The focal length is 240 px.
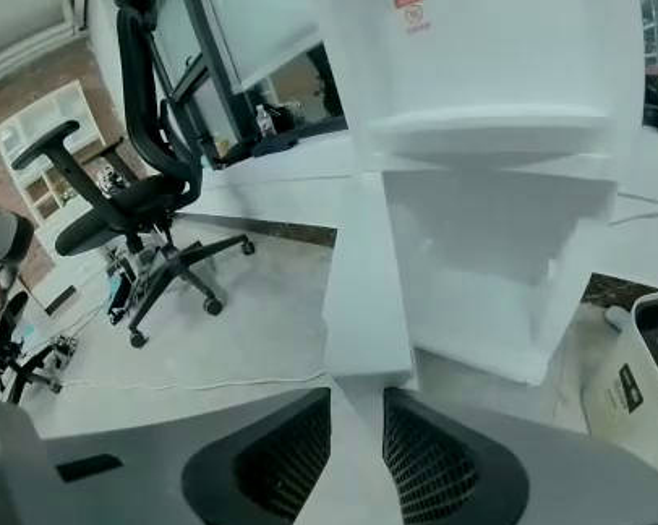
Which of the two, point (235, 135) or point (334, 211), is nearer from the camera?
point (334, 211)

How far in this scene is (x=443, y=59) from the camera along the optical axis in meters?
0.19

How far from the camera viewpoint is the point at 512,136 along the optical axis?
0.15 m

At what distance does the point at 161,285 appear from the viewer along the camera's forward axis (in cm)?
98.1

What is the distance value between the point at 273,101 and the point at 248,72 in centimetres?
22.0

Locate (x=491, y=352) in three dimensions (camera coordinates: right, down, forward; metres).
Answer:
(0.309, 0.173, 0.388)

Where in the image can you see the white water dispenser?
(488, 4)

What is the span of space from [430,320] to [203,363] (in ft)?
2.20

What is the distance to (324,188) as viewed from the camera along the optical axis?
0.82m

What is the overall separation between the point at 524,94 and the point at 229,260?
127.7cm

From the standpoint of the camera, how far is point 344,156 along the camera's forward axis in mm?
691

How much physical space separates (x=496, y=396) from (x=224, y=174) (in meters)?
1.50

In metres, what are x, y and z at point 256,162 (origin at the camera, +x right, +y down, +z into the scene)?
(-0.330, -0.449, 1.053)

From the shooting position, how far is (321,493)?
0.33 metres

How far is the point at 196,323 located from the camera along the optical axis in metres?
0.87

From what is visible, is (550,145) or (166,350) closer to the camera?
(550,145)

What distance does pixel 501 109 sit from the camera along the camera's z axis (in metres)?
0.17

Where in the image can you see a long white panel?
(367,263)
